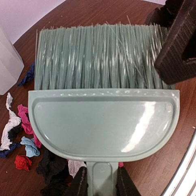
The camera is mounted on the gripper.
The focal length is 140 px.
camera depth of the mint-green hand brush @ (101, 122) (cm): 9
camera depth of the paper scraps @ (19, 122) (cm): 29
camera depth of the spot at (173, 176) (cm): 18
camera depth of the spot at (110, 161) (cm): 9
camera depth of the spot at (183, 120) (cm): 22
